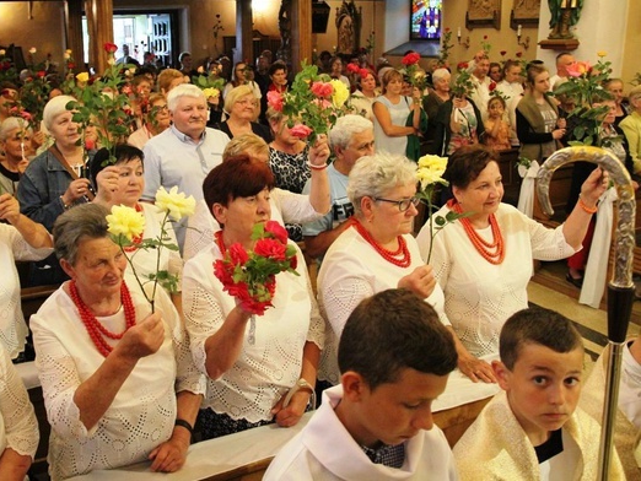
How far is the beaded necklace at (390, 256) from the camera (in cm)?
263.5
